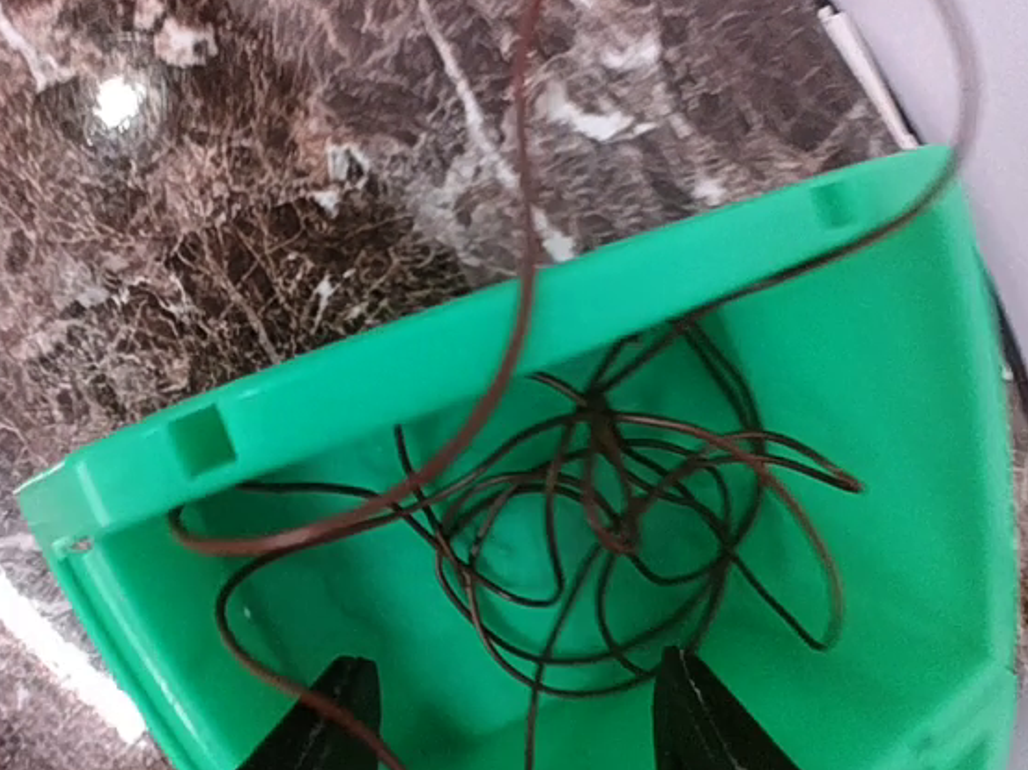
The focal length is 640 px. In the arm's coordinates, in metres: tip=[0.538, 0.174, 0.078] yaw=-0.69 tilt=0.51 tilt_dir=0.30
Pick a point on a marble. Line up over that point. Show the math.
Marble: pixel (225, 134)
Spot straight below the gripper: (448, 572)
Error right in the image ≈ -0.054 m
Error up in the image ≈ 0.106 m
Image right, in the arm's axes = (cos(yaw), sin(yaw)) = (cos(-0.69), sin(-0.69)) = (0.771, -0.637)
Image up, in the arm's axes = (-sin(yaw), cos(yaw)) = (0.637, 0.771)
Move = error right × image right + error up × image up = -0.054 × (0.771, -0.637) + 0.106 × (0.637, 0.771) = (0.026, 0.116) m
New position = tip + move = (0.538, 0.174) + (0.026, 0.116) = (0.564, 0.290) m
Length of the move = √(0.026² + 0.116²) = 0.119 m
Lined up before moving (within 0.02 m)? 0.119 ≥ 0.02, so no
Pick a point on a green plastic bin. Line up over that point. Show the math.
Green plastic bin: pixel (867, 356)
Spot straight below the gripper: (448, 572)
Error right in the image ≈ 0.075 m
Error up in the image ≈ 0.053 m
Image right, in the arm's axes = (cos(yaw), sin(yaw)) = (cos(-0.69), sin(-0.69)) = (0.771, -0.637)
Image up, in the arm's axes = (-sin(yaw), cos(yaw)) = (0.637, 0.771)
Move = error right × image right + error up × image up = 0.075 × (0.771, -0.637) + 0.053 × (0.637, 0.771) = (0.092, -0.007) m
New position = tip + move = (0.538, 0.174) + (0.092, -0.007) = (0.630, 0.167) m
Length of the move = √(0.092² + (-0.007)²) = 0.092 m
Lined up before moving (within 0.02 m)? 0.092 ≥ 0.02, so no
